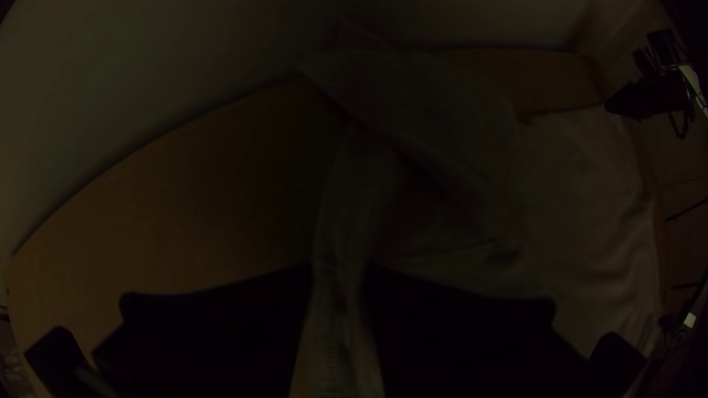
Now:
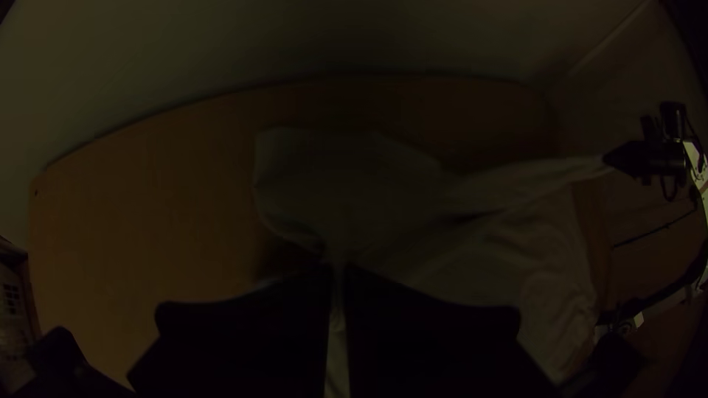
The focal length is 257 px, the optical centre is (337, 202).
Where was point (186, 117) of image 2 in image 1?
[121, 176]
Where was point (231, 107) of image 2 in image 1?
[182, 145]
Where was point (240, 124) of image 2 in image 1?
[199, 178]
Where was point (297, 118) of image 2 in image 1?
[304, 146]
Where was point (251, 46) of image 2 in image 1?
[192, 26]
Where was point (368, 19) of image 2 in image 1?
out of view
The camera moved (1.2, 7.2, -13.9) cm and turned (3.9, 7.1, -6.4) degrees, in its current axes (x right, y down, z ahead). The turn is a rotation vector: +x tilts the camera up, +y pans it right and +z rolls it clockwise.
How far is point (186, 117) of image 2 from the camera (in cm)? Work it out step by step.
In image 1: (121, 176)
Lens distortion: too large to triangulate
Depth: about 25.2 cm
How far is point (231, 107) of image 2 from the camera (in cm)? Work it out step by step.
In image 1: (182, 145)
Lens distortion: too large to triangulate
Depth: about 27.1 cm
